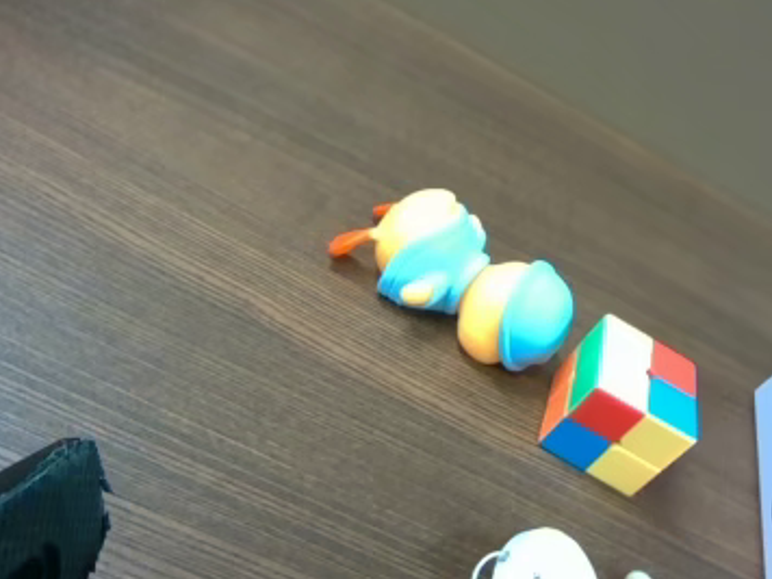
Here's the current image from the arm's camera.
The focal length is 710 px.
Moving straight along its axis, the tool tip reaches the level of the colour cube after 161 mm.
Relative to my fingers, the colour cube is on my right.
